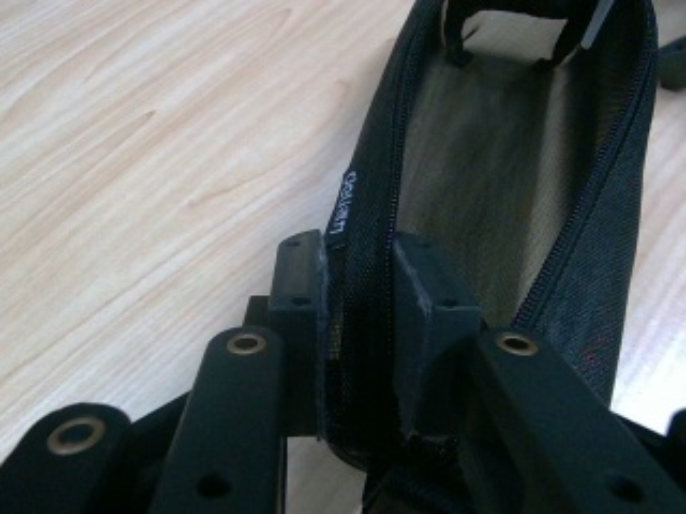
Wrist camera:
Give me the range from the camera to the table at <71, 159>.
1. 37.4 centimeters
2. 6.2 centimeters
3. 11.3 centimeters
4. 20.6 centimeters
4. 20.6 centimeters
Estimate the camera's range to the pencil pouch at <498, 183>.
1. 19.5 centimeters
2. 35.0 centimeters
1. 19.5 centimeters
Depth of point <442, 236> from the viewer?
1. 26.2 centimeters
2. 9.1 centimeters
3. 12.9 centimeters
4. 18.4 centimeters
4. 18.4 centimeters
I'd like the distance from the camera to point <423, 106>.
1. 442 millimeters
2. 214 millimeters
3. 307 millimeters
2. 214 millimeters
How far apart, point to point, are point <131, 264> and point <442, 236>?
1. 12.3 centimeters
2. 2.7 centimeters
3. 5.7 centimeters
1. 12.3 centimeters
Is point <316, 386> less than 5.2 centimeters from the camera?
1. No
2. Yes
1. No
